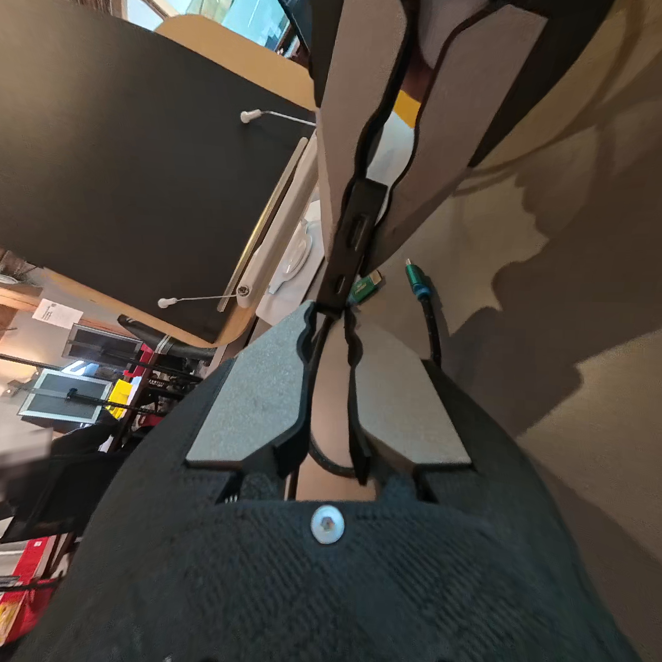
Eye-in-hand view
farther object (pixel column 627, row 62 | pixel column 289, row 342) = pixel column 627, row 62
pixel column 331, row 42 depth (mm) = 102
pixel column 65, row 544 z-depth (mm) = 1742
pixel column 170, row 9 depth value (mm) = 4254
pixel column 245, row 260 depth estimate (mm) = 302
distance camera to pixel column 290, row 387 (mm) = 84
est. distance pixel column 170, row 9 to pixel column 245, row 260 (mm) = 6681
